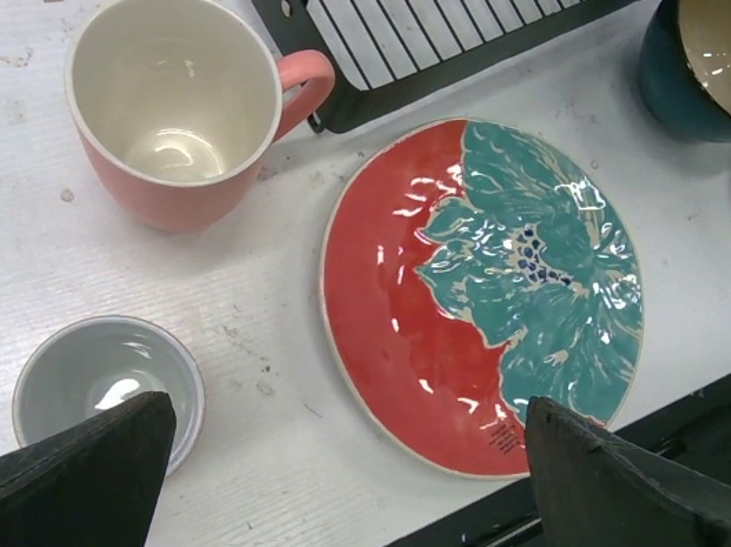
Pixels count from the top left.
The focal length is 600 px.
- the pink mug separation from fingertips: 0.207 metres
